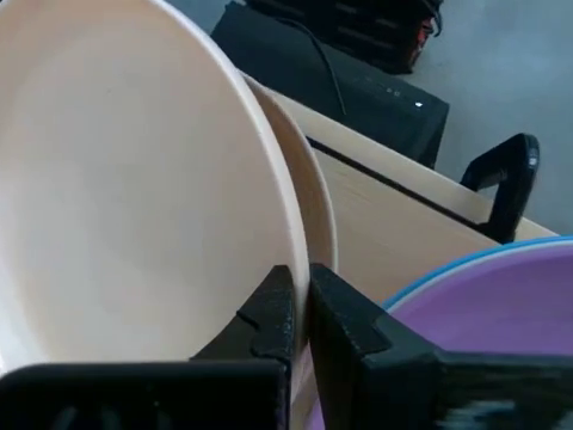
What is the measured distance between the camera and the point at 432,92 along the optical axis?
113.3 cm

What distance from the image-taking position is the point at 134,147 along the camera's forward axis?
13.9 cm

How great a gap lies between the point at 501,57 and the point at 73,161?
49.09 inches

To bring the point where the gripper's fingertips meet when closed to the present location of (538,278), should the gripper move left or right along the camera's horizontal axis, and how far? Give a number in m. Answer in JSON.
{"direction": "right", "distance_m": 0.080}

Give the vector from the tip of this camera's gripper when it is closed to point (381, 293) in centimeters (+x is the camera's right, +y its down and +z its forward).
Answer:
(7.2, 4.4, 20.9)

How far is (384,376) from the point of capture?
0.180 ft

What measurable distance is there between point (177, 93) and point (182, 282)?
0.215ft

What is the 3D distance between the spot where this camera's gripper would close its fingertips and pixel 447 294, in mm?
57

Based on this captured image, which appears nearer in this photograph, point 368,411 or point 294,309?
point 368,411

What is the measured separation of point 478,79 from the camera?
1.113m

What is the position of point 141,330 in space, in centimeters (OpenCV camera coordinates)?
(-5.7, 4.5, 14.8)

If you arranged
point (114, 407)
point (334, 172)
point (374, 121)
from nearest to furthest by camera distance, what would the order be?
point (114, 407) → point (334, 172) → point (374, 121)

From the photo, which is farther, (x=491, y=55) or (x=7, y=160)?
(x=491, y=55)

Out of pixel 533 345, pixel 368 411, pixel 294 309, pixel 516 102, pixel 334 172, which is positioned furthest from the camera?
pixel 516 102

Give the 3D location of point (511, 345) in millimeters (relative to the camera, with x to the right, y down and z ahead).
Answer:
(84, 49, 149)

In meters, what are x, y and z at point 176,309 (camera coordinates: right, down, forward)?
(-0.041, 0.035, 0.141)

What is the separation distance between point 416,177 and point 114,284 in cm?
24.8

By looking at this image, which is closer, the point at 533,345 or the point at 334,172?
the point at 533,345

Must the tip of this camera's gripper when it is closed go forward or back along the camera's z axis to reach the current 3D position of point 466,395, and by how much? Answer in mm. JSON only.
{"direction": "back", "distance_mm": 72}

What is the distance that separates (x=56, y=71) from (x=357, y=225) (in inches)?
9.54

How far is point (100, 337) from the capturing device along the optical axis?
156mm

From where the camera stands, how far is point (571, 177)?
105.8 centimetres

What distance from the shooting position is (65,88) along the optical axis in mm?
146

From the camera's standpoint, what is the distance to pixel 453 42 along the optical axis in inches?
44.47

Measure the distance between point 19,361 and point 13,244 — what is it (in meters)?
0.052

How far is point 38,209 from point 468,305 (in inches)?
7.09

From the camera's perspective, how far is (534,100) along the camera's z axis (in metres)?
1.089
